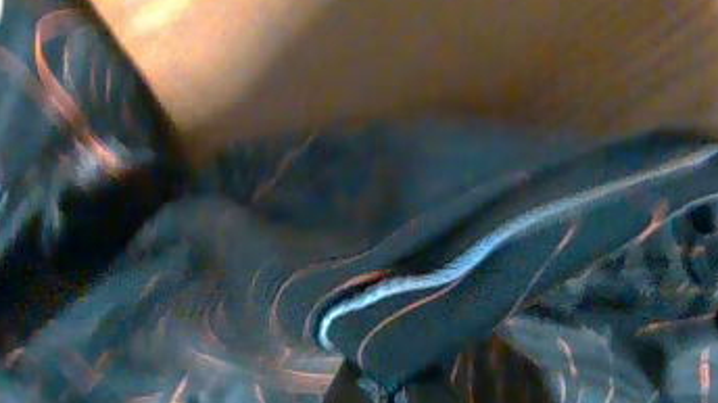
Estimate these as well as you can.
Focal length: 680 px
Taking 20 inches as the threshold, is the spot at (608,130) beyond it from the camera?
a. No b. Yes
a
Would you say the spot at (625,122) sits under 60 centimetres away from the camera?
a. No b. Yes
b
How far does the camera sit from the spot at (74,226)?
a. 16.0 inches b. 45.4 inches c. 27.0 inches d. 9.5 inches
a
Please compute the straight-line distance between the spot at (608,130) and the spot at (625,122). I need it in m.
0.007 metres
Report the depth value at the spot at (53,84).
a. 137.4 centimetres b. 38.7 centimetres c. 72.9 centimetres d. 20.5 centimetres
b
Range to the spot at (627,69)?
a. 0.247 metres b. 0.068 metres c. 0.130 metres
a
